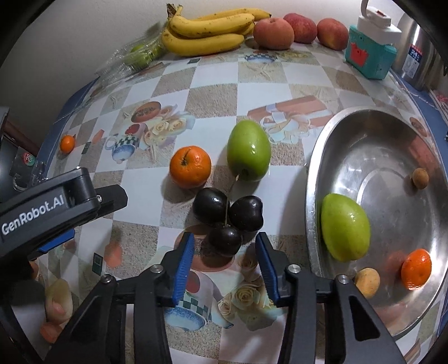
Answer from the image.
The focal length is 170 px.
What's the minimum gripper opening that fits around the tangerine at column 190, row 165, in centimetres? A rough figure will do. 3 centimetres
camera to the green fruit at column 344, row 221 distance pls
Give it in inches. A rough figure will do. 4 inches
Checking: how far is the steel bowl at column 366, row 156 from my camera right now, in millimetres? 131 millimetres
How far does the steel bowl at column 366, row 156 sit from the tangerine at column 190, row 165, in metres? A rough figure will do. 0.18 metres
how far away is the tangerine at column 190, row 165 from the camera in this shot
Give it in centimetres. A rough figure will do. 13 centimetres
